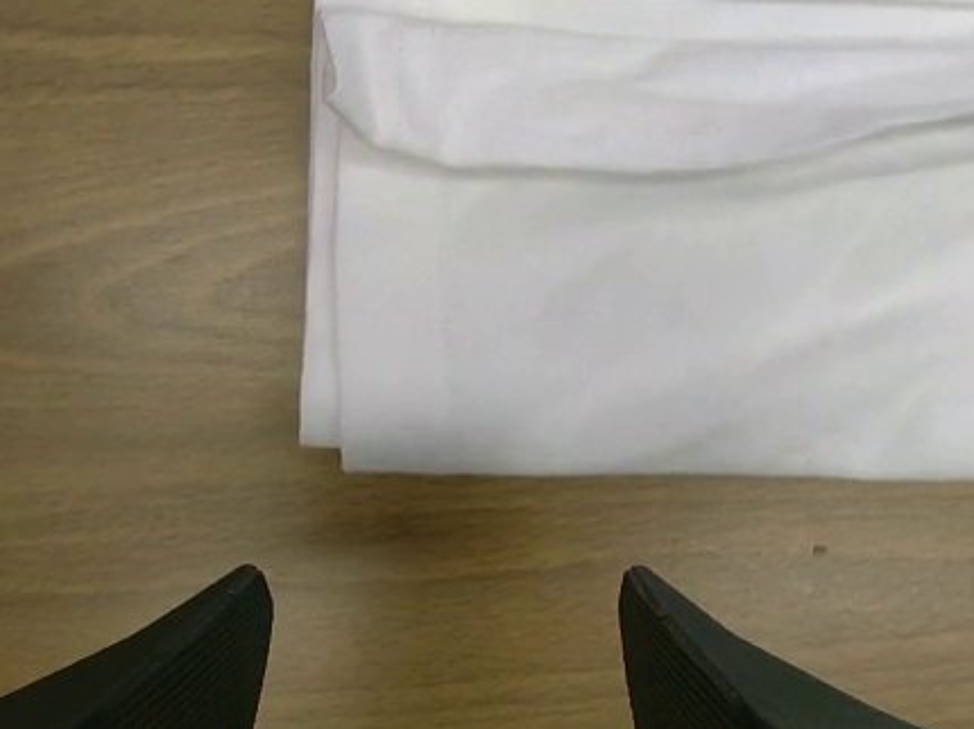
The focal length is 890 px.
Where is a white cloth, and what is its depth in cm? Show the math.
Position in the image: (941, 279)
Edge pixels: (747, 472), (765, 1)
Size in pixels = √((765 - 747)² + (472 - 1)²) = 471 px
Real size ≈ 9.7 cm
Depth = focal length · real size / size in pixels = 890 · 9.7 / 471 = 18.3 cm
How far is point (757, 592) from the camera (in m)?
0.21
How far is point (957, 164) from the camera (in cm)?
18.4
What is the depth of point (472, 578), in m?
0.20
